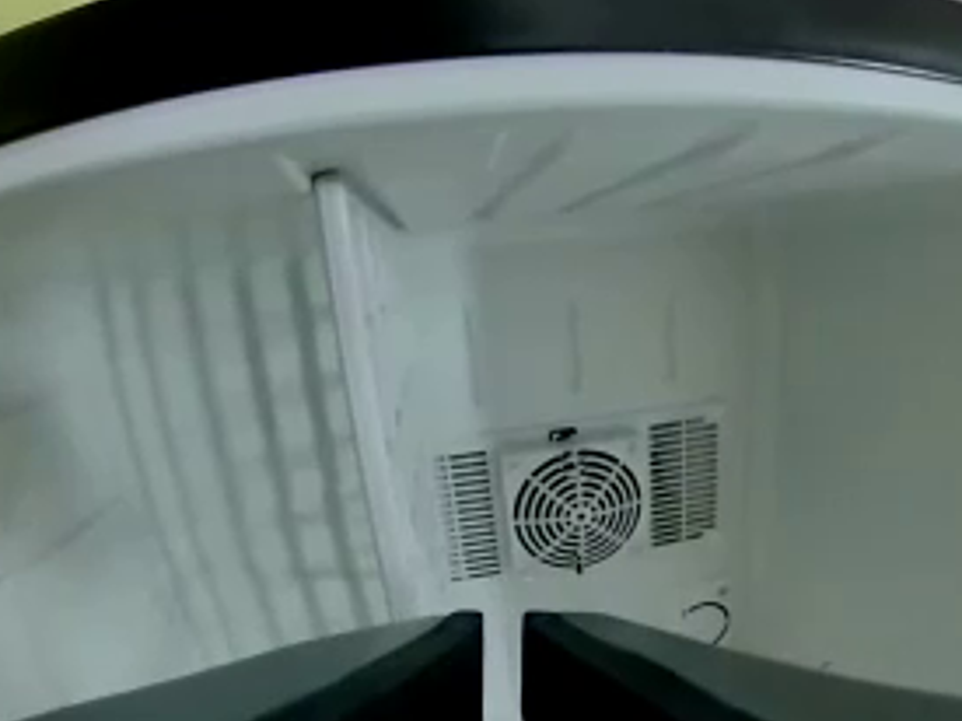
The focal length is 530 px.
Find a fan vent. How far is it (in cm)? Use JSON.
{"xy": [683, 446], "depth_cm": 32.6}
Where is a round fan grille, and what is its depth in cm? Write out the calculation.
Pixel: (582, 498)
Endpoints: (512, 509), (638, 509)
Span in pixels = 638 - 512 = 126 px
True span ≈ 8.0 cm
Distance from the camera = focal length × true span / span in pixels = 530 × 8.0 / 126 = 33.7 cm
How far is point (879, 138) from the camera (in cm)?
11.0
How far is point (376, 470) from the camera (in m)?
0.127
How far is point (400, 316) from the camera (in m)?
0.289
